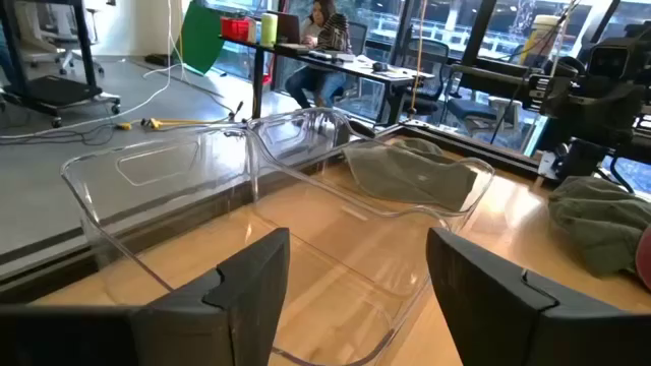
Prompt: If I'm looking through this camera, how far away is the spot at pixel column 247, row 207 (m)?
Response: Depth: 0.411 m.

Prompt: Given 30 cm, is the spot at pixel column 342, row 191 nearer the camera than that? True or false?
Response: false

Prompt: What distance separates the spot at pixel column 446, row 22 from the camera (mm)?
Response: The depth is 3367 mm.

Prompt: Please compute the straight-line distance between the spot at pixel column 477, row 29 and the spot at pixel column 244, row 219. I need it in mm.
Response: About 1117 mm, straight-line.

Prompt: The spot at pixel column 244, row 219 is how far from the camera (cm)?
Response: Somewhere near 39.1 cm.

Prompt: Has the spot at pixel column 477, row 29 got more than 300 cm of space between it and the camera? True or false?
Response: false

